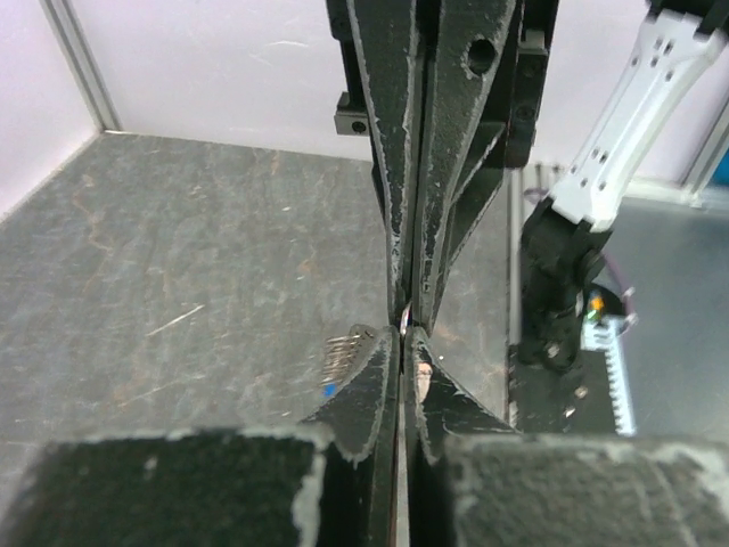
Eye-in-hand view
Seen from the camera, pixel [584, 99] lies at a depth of 28.2 inches.
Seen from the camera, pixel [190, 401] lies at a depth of 20.7 inches.
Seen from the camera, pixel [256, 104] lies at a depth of 33.3 inches.
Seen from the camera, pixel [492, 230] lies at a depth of 27.6 inches.
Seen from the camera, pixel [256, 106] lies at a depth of 33.4 inches.
